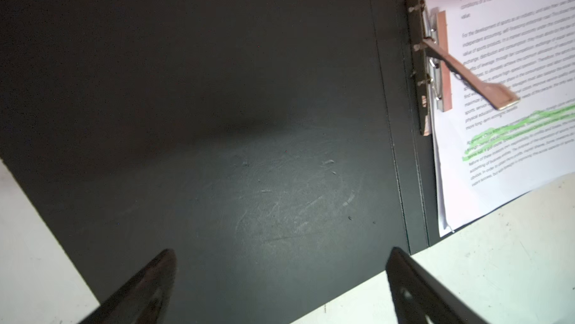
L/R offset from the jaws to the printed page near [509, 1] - right by 189 millimetres
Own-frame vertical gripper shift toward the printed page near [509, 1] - up
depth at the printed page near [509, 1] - 171 millimetres
